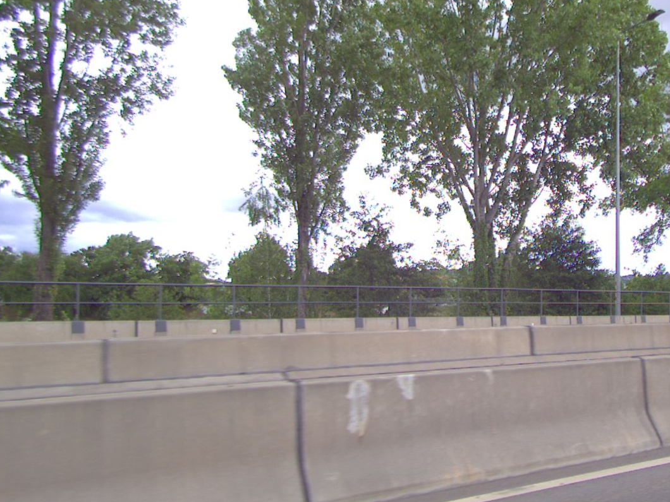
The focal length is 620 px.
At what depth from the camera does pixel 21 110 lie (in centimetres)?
1804

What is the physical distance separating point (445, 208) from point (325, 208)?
9368mm

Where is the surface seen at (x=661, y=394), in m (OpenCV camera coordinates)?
(3.23, 1.36, 5.74)

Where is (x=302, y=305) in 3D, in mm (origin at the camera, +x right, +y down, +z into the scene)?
(-1027, 1794, 21289)

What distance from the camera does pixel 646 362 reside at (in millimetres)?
5711

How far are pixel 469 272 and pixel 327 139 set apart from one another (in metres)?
8.63

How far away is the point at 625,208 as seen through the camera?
113ft

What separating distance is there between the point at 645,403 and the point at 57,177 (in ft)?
54.8

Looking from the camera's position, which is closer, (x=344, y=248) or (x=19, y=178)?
(x=19, y=178)

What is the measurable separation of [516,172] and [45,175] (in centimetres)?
1751

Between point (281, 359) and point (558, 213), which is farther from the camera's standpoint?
point (558, 213)

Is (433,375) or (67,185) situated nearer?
(433,375)

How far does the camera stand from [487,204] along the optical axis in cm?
2566

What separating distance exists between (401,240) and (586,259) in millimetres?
12187

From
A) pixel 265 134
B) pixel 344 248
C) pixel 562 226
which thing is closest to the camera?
pixel 265 134

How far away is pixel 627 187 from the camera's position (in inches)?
1459

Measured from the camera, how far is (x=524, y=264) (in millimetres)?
33127

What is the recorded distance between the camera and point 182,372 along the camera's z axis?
4202mm

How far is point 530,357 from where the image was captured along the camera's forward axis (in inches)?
204

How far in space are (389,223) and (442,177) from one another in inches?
124

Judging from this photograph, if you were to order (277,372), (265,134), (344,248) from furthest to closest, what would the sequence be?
(344,248) → (265,134) → (277,372)

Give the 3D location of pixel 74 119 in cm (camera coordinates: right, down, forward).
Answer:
(-702, -344, 1851)

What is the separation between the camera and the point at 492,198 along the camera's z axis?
25524mm
